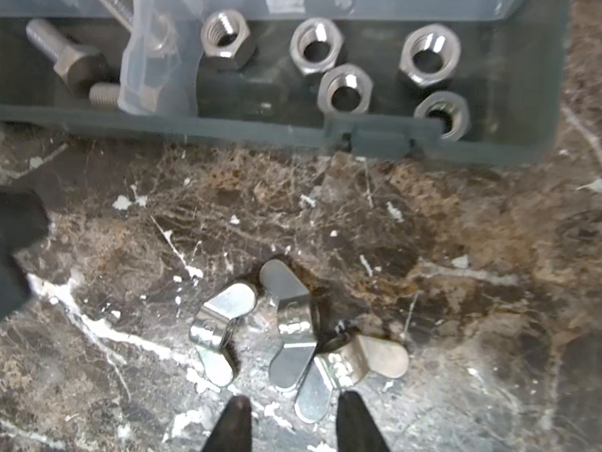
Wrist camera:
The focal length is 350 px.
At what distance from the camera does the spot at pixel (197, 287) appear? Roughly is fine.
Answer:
18 cm
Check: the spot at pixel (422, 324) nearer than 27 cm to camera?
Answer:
Yes
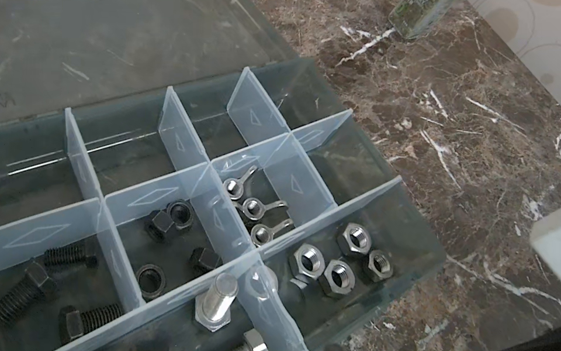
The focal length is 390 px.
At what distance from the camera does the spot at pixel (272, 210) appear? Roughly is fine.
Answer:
33 cm
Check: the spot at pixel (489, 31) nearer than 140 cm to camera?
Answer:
Yes
